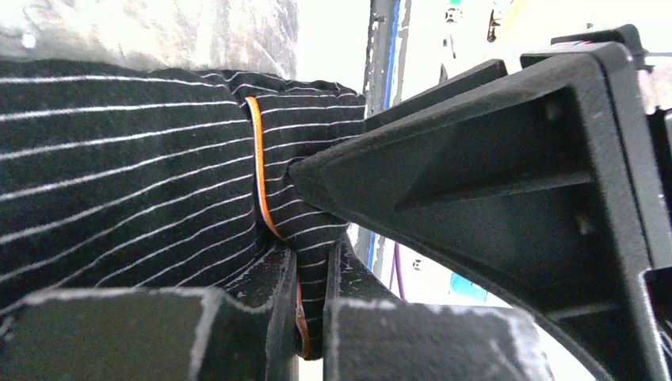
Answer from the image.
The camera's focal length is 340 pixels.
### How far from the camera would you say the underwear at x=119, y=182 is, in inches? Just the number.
3

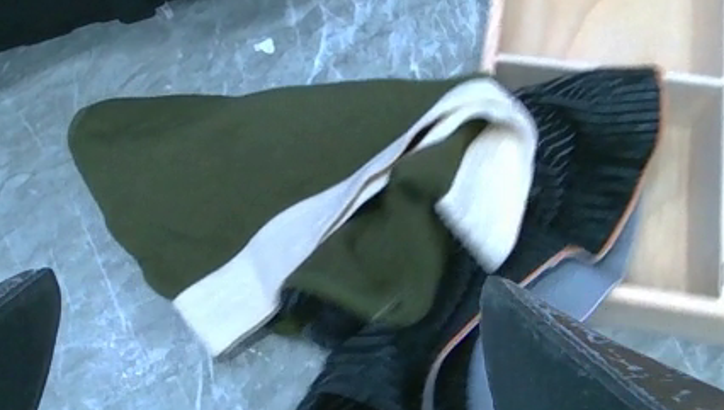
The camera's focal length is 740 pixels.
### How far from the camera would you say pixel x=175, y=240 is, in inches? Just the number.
14

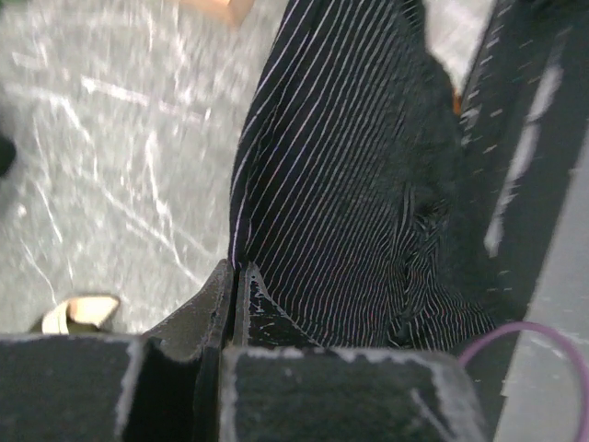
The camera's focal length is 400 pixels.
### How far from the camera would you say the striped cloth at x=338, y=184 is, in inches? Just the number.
8

